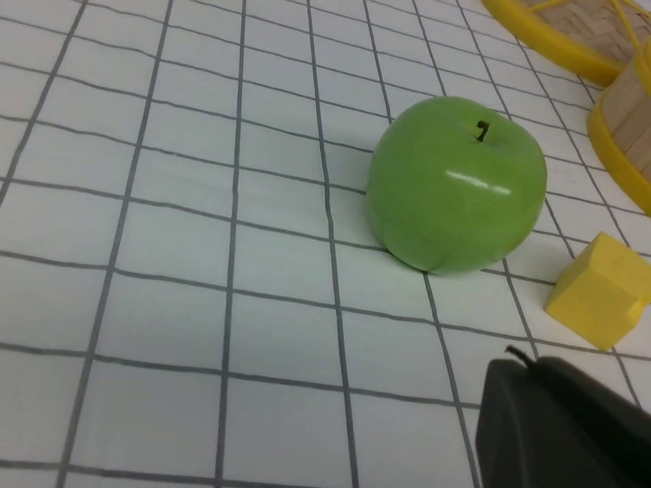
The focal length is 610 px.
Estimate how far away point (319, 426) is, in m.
0.22
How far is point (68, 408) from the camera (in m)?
0.20
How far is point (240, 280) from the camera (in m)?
0.26
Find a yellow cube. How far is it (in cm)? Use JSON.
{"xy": [605, 289], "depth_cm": 27.7}
